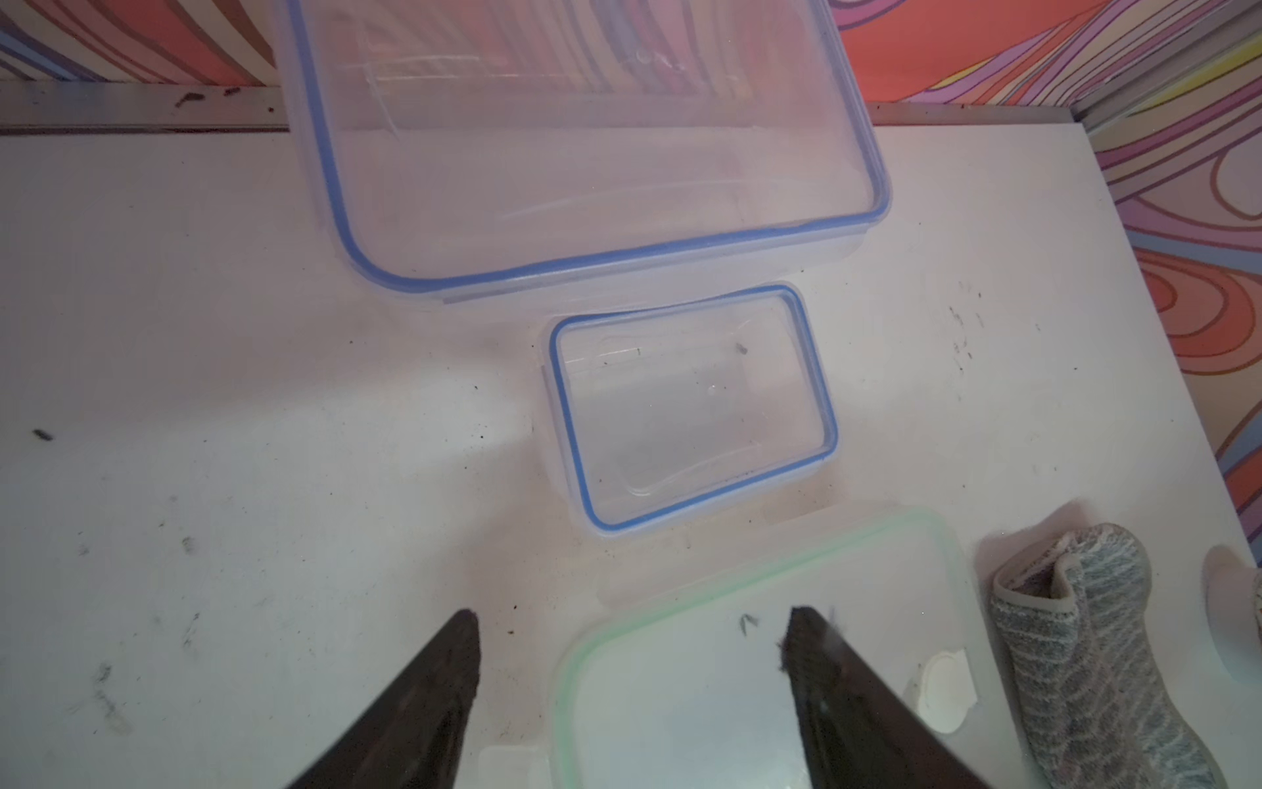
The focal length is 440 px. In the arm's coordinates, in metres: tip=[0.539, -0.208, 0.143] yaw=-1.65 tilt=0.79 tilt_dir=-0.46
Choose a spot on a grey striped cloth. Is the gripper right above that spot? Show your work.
Grey striped cloth: pixel (1111, 735)
Where the gripper would land: (541, 569)
Offset right in the picture ≈ 0.389 m
Offset up in the picture ≈ -0.115 m
Picture right, in the arm's axes = (cos(yaw), sin(yaw)) = (cos(-1.65), sin(-1.65)) = (-0.079, -0.997)
Picture up, in the arm's axes = (-sin(yaw), cos(yaw)) = (0.997, -0.079)
Move = offset right × picture right + offset up × picture up = 0.389 × (-0.079, -0.997) + (-0.115) × (0.997, -0.079) = (-0.145, -0.379) m
Goal = tip + move = (0.539, -0.208) + (-0.145, -0.379) = (0.394, -0.587) m
Length of the move = √((-0.145)² + (-0.379)²) = 0.406 m
Lined up (within 0.02 m)? 0.406 ≥ 0.02, so no
